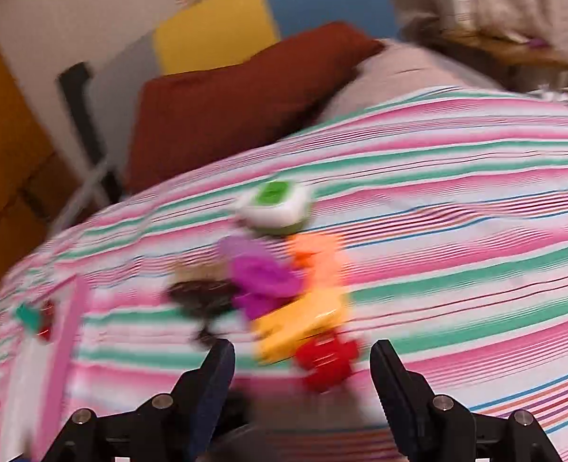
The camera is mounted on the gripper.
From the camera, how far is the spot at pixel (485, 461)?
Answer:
around 9.2 cm
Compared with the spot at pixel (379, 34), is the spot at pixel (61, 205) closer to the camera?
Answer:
no
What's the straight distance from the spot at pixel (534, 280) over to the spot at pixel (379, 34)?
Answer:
around 87.8 cm
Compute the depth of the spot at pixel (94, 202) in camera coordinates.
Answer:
around 123.9 cm
